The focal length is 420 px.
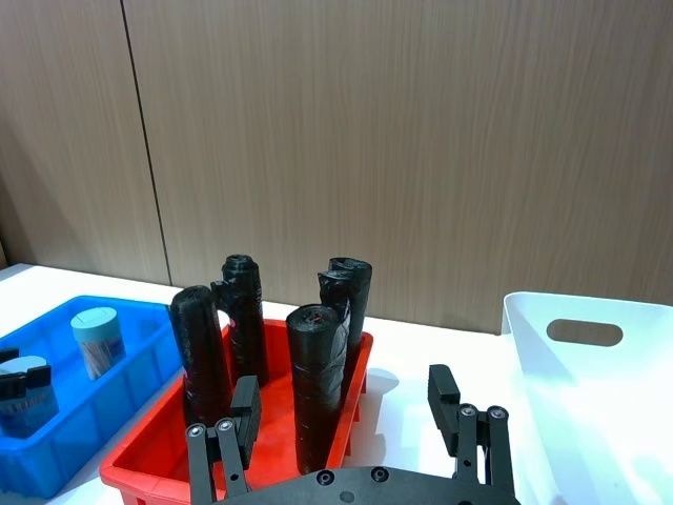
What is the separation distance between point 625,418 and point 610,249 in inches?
7.88

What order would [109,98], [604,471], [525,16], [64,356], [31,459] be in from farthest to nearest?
[109,98] → [64,356] → [525,16] → [604,471] → [31,459]

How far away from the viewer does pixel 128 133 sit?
2.222 feet

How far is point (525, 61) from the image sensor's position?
1.561ft

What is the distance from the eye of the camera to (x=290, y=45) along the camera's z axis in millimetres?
553

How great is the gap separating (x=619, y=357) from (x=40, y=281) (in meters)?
0.95

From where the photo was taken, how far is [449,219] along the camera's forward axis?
1.864ft

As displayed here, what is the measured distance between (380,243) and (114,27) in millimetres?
516

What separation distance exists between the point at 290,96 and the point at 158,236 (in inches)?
13.94

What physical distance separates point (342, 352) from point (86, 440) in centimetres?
26.5

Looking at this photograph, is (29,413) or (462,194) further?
(462,194)

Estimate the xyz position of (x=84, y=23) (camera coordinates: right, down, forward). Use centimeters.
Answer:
(-38.5, -35.3, 63.1)

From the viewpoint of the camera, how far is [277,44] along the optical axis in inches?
21.96

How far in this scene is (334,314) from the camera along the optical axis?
337mm

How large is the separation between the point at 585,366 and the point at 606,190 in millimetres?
212

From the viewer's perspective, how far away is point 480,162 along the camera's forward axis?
20.86 inches

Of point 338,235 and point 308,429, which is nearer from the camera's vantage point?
point 308,429

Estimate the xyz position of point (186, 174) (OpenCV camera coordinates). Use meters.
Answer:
(-0.241, -0.129, 0.673)

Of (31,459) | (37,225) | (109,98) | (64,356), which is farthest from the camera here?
(37,225)

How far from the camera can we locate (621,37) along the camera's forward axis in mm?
441

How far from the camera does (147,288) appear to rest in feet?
2.49

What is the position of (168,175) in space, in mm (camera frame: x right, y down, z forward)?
(-275, -129, 684)

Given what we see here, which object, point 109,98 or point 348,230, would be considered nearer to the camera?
point 348,230
